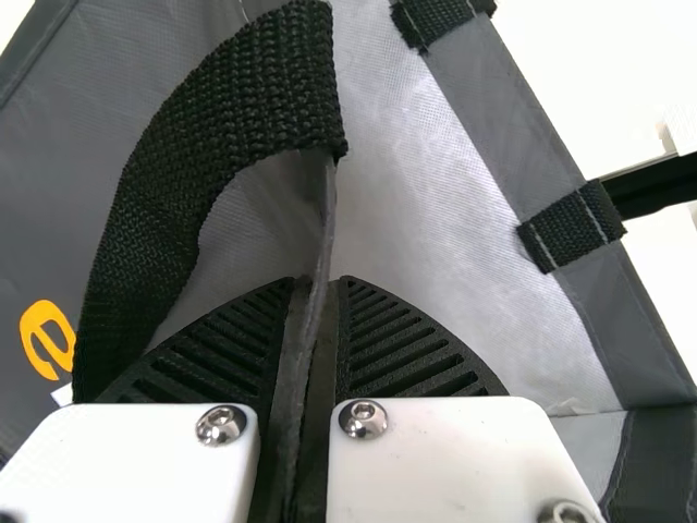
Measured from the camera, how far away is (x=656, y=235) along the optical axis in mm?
357

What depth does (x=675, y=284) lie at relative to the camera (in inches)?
14.25

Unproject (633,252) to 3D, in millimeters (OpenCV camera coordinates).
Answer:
(252, -7, 377)

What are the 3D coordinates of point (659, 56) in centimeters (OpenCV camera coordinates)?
(23.5, -15.5, 32.1)

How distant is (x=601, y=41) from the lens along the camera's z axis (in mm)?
338

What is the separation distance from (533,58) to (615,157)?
0.110m

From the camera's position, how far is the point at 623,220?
36.9cm

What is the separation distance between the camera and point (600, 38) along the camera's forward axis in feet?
1.109

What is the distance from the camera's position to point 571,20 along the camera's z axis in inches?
13.56

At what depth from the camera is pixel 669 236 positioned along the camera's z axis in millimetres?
350

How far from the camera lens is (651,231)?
1.174 ft

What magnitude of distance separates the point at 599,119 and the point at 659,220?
98mm

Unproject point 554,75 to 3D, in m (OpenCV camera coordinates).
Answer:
(0.177, -0.160, 0.366)

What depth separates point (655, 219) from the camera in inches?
13.85

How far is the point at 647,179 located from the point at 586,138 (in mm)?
60
